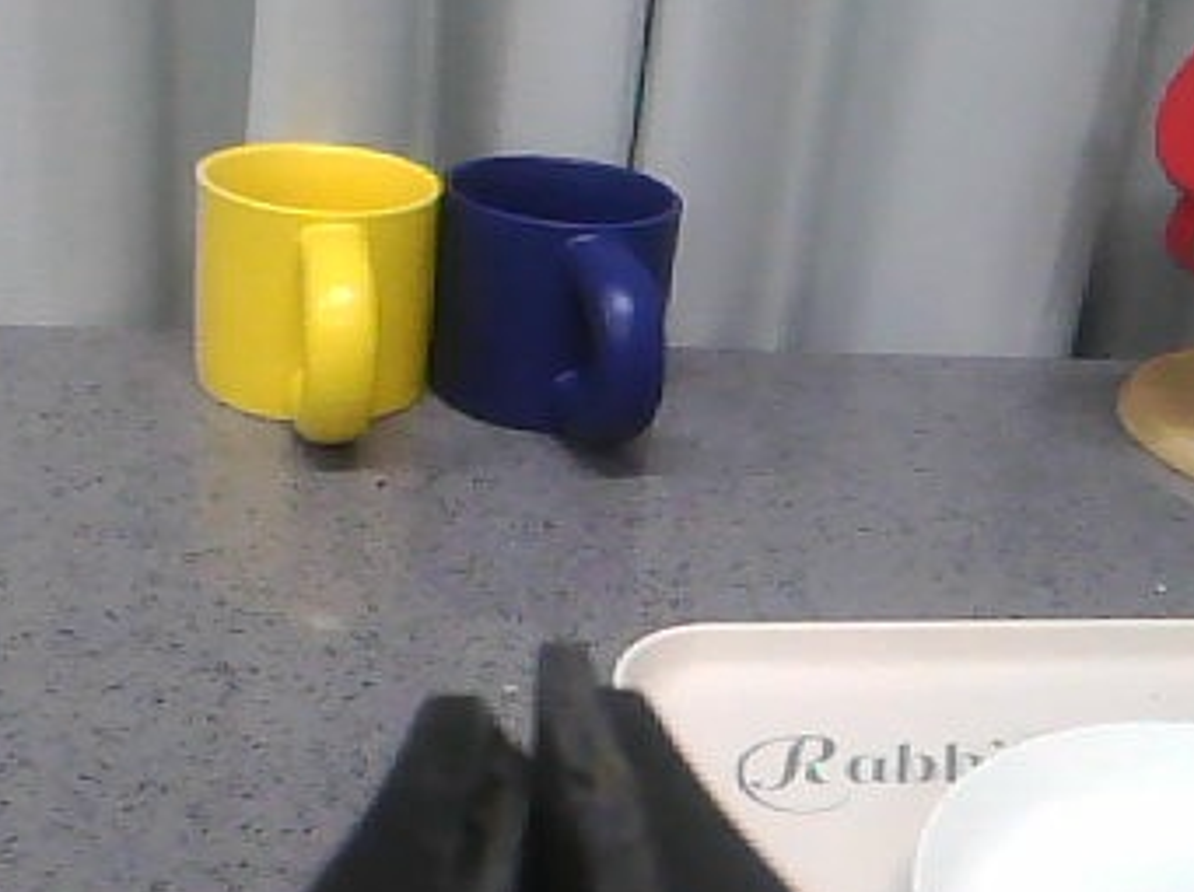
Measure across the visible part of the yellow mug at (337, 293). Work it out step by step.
Physical size ≈ 8.2 cm
Edges: (197, 293), (428, 293)
Size in the image = 428 - 197 = 231 px
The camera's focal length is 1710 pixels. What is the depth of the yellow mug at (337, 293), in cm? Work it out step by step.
Distance from the camera = focal length × physical size / size in the image = 1710 × 8.2 / 231 = 60.7 cm
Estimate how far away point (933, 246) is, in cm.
71.6
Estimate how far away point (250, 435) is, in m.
0.60
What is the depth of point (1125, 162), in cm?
72.1
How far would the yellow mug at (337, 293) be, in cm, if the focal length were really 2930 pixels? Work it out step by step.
Distance from the camera = focal length × physical size / size in the image = 2930 × 8.2 / 231 = 104.0 cm
